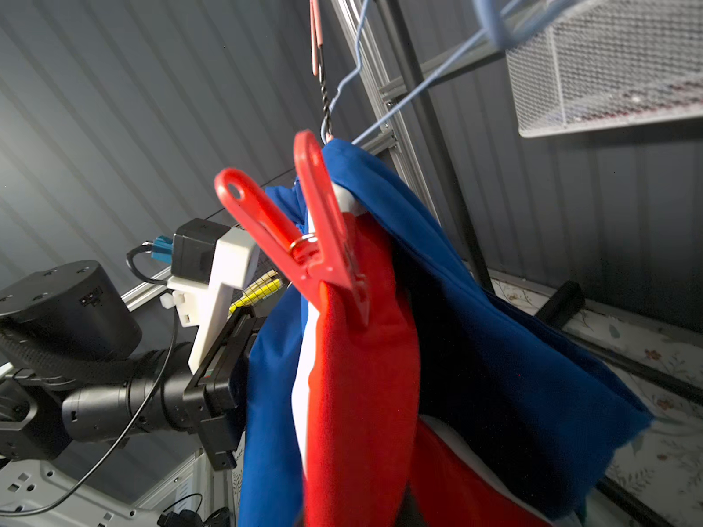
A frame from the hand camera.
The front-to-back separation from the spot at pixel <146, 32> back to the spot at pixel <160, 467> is 7 inches.
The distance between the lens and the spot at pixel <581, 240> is 20 inches.
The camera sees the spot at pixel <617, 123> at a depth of 11 inches.
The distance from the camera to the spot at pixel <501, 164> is 22 inches.
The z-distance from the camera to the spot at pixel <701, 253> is 15 inches.
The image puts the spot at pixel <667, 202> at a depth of 15 inches.
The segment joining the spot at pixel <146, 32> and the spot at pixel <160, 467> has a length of 33 inches.
